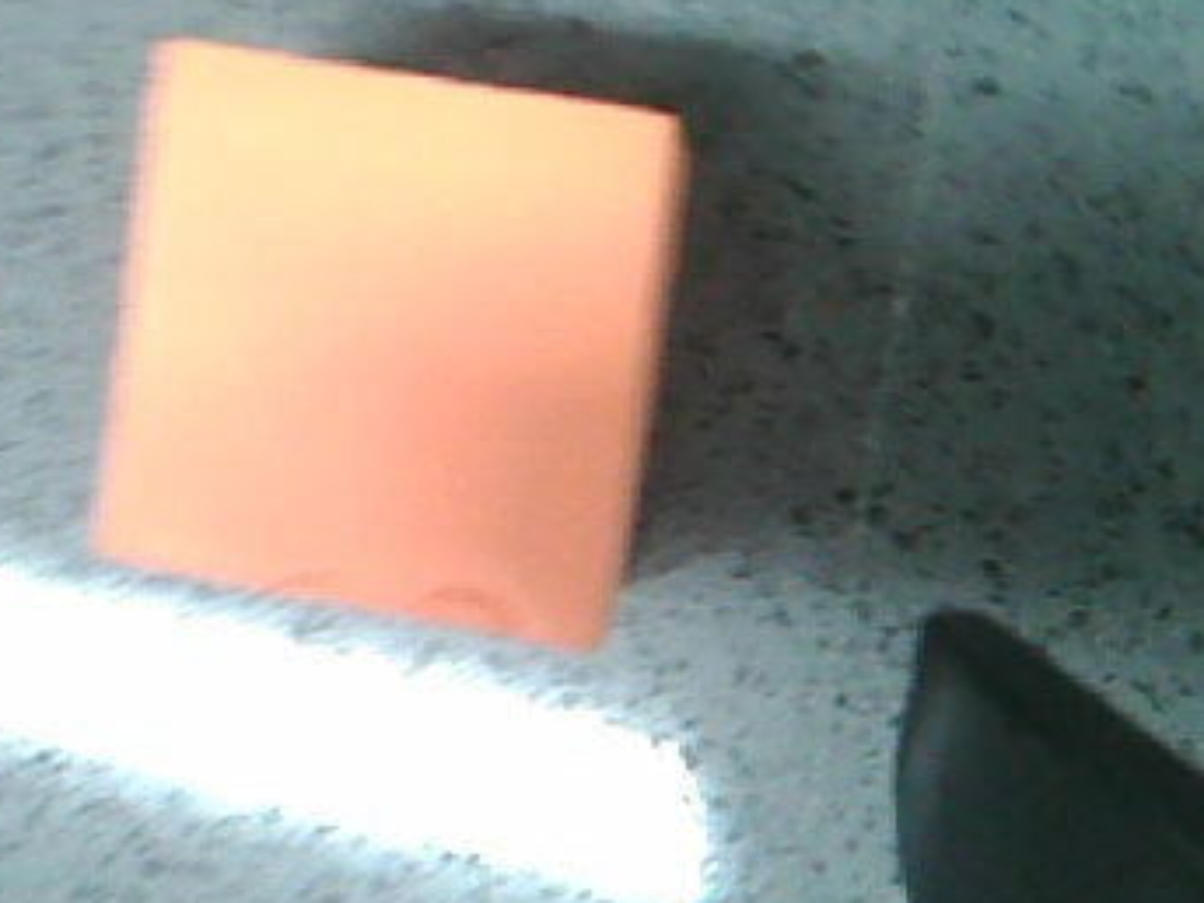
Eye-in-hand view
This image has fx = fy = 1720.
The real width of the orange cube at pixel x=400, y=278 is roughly 5.9 centimeters.
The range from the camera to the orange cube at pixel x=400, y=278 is 18.8 centimeters.
